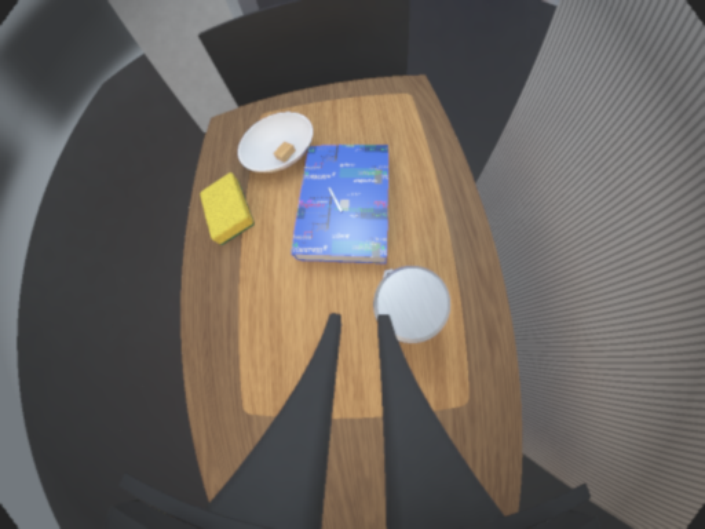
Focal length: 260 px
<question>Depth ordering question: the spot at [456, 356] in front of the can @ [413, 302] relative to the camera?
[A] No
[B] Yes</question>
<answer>[A] No</answer>
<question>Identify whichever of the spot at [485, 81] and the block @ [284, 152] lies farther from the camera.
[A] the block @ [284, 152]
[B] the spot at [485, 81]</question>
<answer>[B] the spot at [485, 81]</answer>
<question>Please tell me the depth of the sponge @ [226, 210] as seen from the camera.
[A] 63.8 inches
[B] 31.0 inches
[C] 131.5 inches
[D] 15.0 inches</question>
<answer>[D] 15.0 inches</answer>
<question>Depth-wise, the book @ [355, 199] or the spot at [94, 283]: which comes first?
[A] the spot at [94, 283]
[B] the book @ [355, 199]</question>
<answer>[B] the book @ [355, 199]</answer>
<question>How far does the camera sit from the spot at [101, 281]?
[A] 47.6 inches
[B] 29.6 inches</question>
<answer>[A] 47.6 inches</answer>
